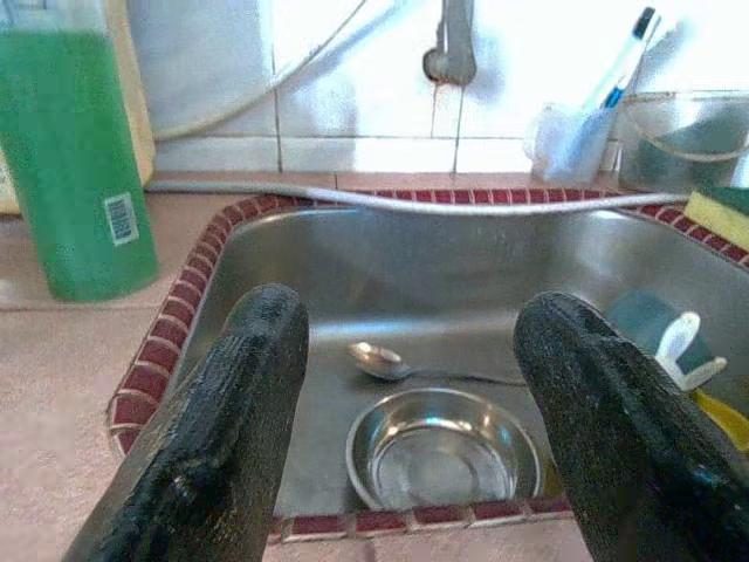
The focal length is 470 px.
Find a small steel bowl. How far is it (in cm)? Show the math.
Position in the image: (441, 451)
Endpoints: (346, 454), (531, 440)
Size in pixels = √((531 − 346)² + (454 − 440)²) = 186 px
True size ≈ 14.9 cm
Depth = focal length × true size / size in pixels = 470 × 14.9 / 186 = 37.7 cm
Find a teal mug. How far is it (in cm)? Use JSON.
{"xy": [655, 333], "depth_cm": 32.0}
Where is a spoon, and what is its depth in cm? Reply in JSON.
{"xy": [386, 364], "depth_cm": 46.5}
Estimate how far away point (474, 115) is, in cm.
50.2
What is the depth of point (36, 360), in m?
0.217
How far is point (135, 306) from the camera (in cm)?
26.2
